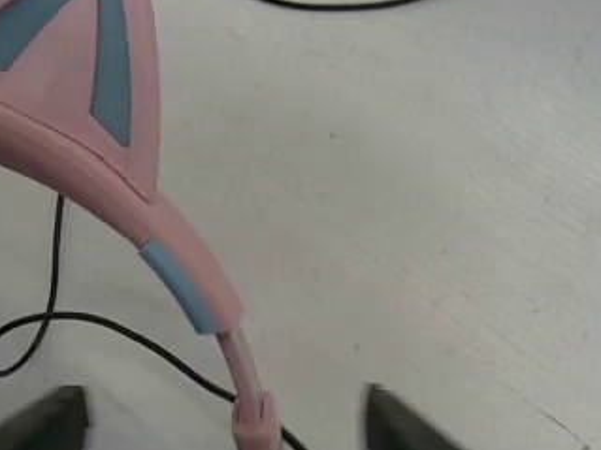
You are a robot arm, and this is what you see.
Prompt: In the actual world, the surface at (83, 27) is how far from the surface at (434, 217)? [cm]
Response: around 18.2 centimetres

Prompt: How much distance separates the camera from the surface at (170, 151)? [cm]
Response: around 31.4 centimetres

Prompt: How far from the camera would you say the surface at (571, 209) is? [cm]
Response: around 28.9 centimetres

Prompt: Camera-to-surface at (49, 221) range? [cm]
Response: around 31.2 centimetres

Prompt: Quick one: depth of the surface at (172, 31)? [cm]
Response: around 32.9 centimetres

